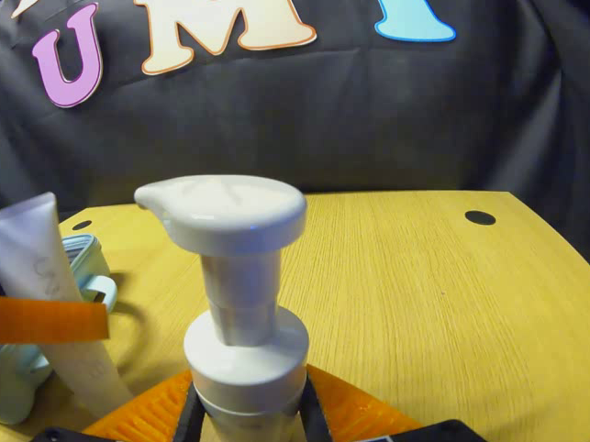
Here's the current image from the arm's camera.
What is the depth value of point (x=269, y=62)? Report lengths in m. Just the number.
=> 0.523
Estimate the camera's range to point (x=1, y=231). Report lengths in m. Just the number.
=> 0.093
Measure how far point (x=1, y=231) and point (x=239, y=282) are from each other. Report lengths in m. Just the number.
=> 0.136
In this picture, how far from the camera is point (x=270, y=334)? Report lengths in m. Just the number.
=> 0.091
